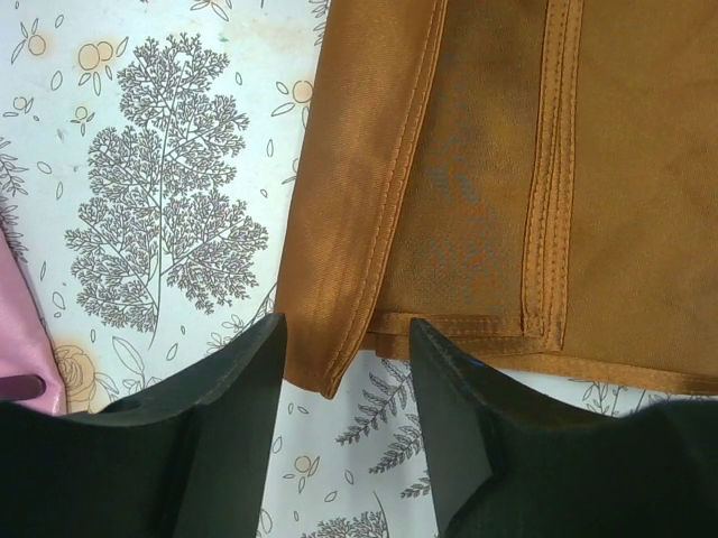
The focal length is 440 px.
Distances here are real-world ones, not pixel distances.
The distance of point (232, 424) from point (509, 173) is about 6 inches.
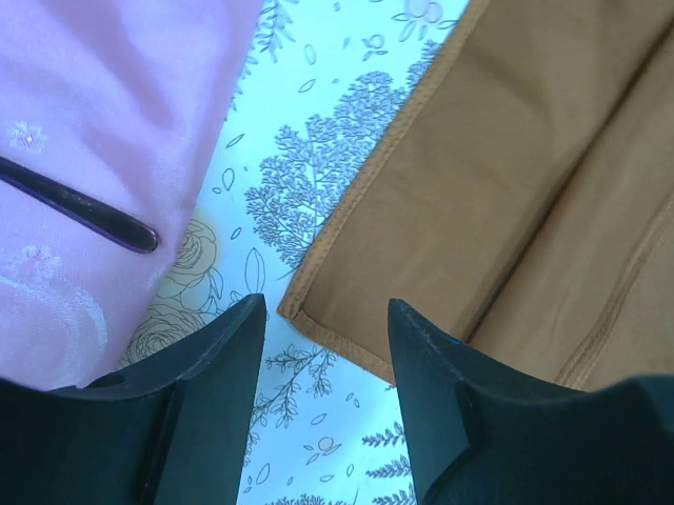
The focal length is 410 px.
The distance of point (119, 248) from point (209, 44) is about 3 inches.
